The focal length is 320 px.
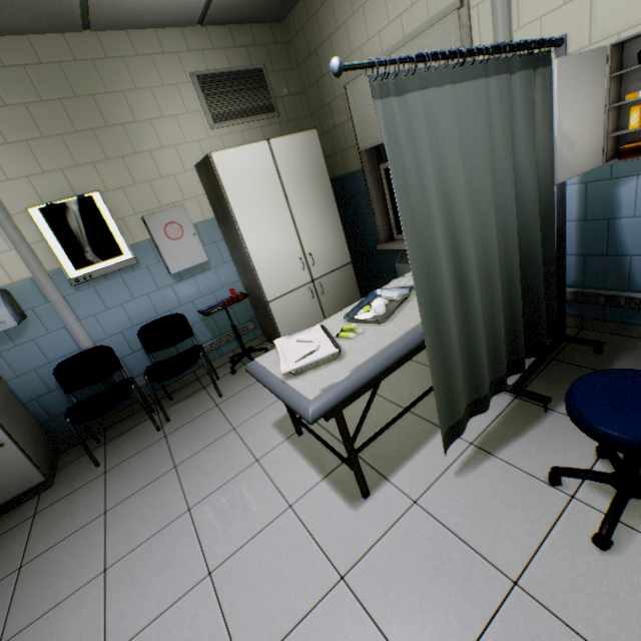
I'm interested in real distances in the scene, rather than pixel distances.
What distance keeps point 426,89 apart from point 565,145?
107 cm

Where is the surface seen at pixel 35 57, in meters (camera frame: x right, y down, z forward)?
(-2.29, -2.11, 2.58)

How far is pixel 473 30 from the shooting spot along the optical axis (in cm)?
223

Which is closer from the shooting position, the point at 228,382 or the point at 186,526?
the point at 186,526

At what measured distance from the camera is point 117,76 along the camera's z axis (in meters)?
2.88

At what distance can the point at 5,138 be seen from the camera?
8.42 ft

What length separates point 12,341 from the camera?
2.80m

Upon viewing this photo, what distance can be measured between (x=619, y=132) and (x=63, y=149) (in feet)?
13.2

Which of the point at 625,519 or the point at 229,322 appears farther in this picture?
the point at 229,322

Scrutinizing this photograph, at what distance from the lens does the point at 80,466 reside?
9.33 feet

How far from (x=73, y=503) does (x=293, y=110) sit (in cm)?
441

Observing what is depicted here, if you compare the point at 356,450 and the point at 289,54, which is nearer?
the point at 356,450

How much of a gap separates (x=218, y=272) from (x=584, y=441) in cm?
344

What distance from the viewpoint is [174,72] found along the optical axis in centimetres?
311

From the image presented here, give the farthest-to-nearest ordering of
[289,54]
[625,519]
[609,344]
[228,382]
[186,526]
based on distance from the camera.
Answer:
1. [289,54]
2. [228,382]
3. [609,344]
4. [186,526]
5. [625,519]

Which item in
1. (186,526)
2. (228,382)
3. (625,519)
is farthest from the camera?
(228,382)

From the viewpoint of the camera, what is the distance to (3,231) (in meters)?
2.65

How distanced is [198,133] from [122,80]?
2.34ft

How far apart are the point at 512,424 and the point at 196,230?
3.33 metres

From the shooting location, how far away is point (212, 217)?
139 inches

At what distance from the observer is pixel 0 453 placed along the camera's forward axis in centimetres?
244

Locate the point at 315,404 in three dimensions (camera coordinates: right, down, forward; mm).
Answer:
(-21, 384, 1471)

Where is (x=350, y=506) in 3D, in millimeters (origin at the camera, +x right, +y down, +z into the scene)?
(162, 1018, 1756)
